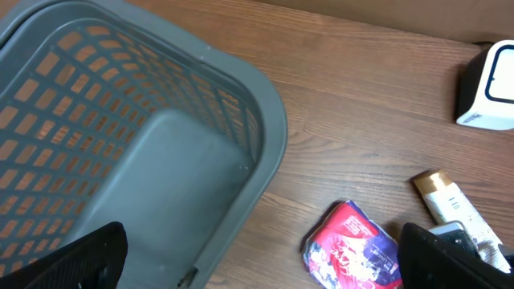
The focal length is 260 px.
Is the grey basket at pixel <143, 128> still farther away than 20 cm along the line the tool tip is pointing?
Yes.

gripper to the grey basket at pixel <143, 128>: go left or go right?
Left.

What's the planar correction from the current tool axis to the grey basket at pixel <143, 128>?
Left: 21.1 cm; down: 11.1 cm.

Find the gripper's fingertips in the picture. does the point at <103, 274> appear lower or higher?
Lower.

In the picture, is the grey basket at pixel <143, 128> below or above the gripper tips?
Above.

